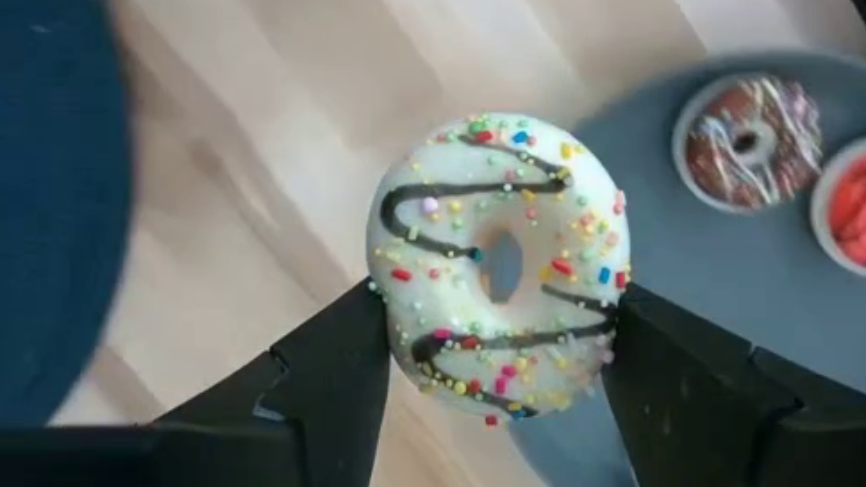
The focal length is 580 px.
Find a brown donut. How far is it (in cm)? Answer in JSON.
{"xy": [750, 147], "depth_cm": 20.3}
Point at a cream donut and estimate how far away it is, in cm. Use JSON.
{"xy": [500, 175], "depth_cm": 9.2}
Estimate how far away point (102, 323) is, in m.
0.236
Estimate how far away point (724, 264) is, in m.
0.220
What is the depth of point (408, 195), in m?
0.093
